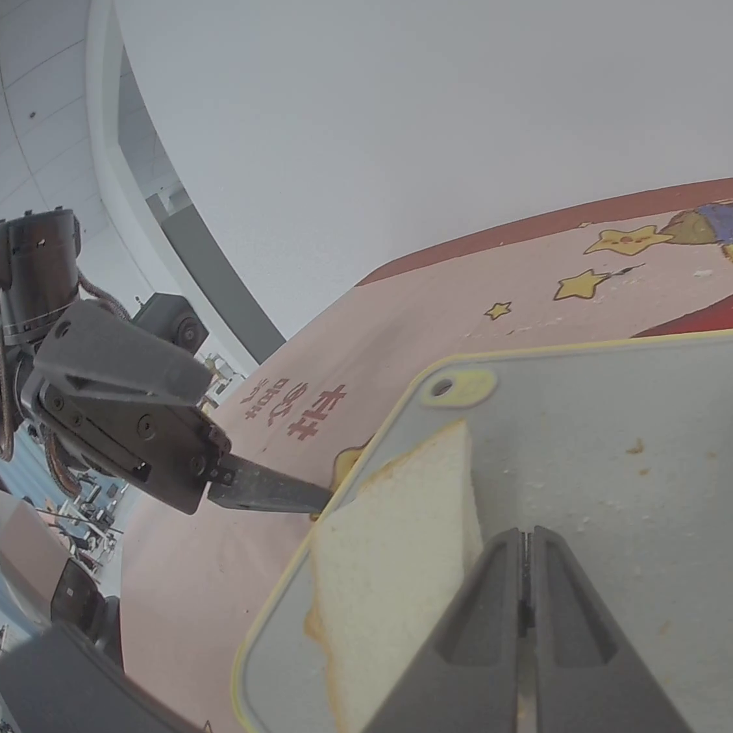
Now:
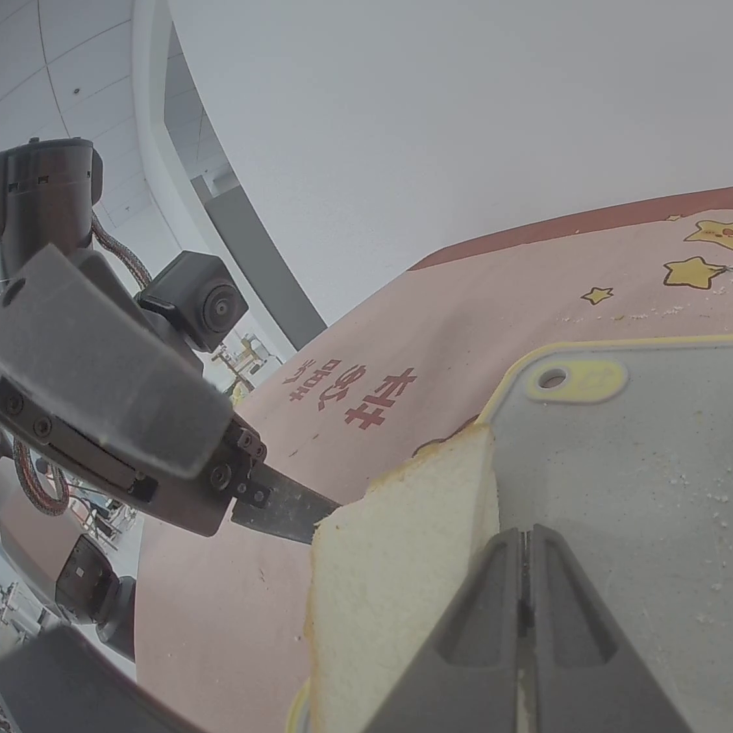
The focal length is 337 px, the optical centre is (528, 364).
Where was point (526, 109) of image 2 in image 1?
[453, 127]
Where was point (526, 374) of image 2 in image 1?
[424, 385]
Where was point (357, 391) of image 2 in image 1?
[299, 406]
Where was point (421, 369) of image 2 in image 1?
[351, 384]
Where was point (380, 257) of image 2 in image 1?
[331, 272]
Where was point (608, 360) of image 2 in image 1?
[488, 370]
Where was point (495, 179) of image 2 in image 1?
[430, 195]
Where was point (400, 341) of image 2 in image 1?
[338, 358]
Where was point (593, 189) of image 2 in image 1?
[520, 201]
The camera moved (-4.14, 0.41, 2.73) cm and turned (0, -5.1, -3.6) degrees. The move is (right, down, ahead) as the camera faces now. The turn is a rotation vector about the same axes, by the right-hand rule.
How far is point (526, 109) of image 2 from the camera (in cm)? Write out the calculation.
In image 1: (453, 127)
Lens distortion: too large to triangulate
Estimated depth ≈ 36.0 cm
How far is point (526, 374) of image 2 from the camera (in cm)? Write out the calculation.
In image 1: (424, 385)
Lens distortion: small
With the camera's turn undone = (424, 385) rotated by (0, 5.1, 3.6) degrees = (455, 379)
Disparity in x = 455 − 526 = -71 px
Pixels from centre = 455 − 528 = -73 px
Depth = (focal length × move right − pixels from centre × move ahead) / disparity = (337 × (-4.14) − (-73) × 2.73) / (-71) = (-1395.18 − (-199.29)) / (-71) = -1195.89 / (-71) = 16.8 cm
